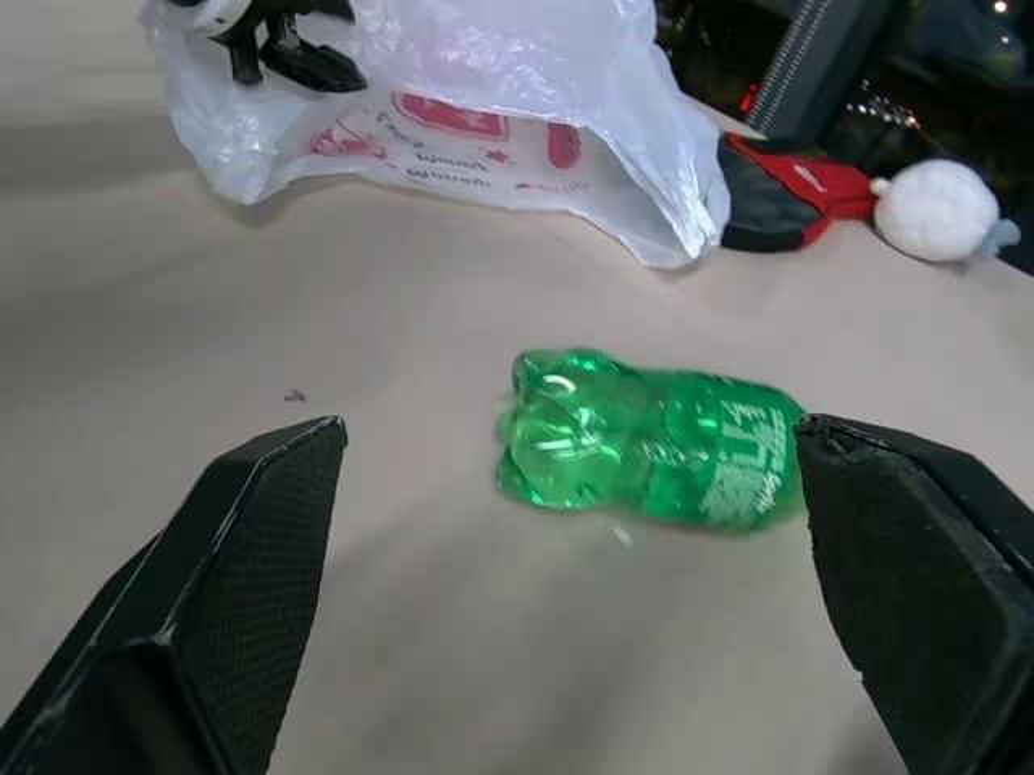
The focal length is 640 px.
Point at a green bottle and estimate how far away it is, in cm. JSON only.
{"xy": [663, 446], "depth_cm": 22.8}
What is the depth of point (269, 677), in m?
0.07
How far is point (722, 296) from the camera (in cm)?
40.0
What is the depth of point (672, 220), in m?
0.37
